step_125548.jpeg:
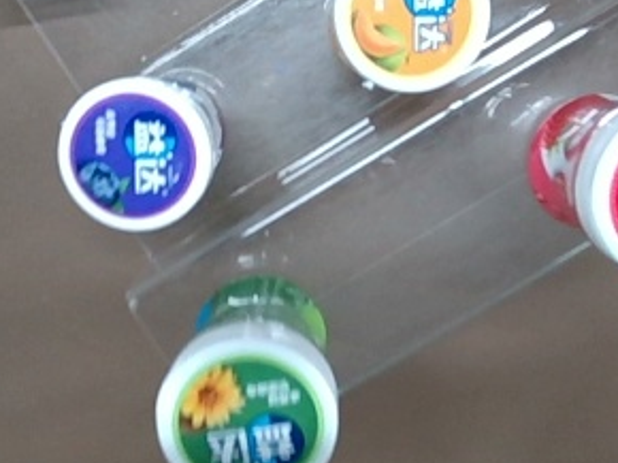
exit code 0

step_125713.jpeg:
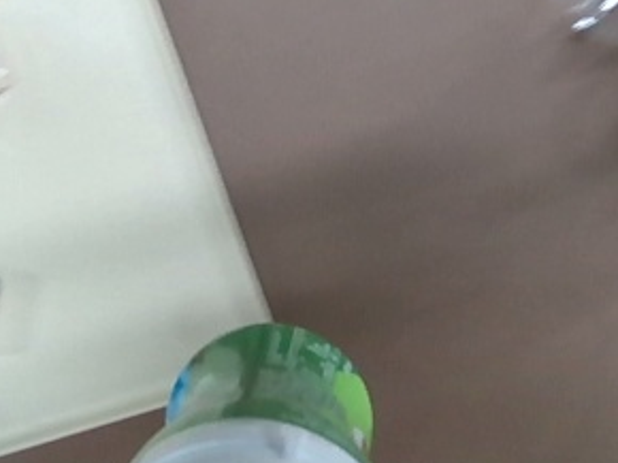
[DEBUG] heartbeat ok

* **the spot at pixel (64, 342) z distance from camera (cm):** 50.6
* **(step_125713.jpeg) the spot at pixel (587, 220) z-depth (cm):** 49.1
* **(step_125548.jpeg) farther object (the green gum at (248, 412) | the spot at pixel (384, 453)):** spot at pixel (384, 453)
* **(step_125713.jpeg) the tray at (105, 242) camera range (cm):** 48.9
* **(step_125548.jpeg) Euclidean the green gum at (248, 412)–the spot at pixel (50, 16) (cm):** 29.3
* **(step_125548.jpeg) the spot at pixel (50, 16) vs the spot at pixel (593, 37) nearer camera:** spot at pixel (593, 37)
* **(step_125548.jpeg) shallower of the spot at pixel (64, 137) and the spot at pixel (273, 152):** spot at pixel (64, 137)
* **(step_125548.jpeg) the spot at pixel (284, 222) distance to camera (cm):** 32.2
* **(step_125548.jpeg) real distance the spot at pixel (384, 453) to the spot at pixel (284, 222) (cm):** 22.8
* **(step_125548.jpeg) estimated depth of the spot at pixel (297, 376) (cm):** 24.2
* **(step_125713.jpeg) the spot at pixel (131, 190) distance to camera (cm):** 48.1
